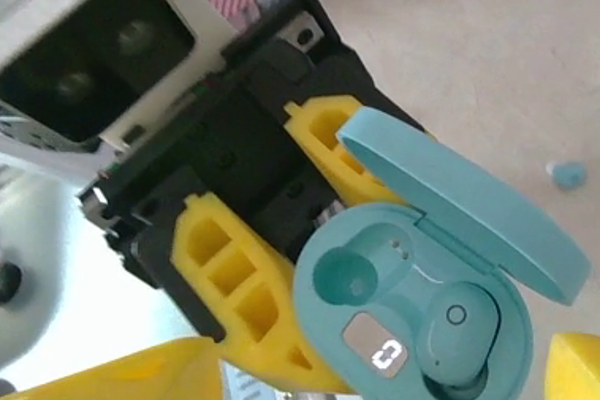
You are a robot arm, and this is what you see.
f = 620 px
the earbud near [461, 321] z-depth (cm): 13.0
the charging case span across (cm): 5.4
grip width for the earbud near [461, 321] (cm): 1.5
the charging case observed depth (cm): 14.9
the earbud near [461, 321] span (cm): 2.1
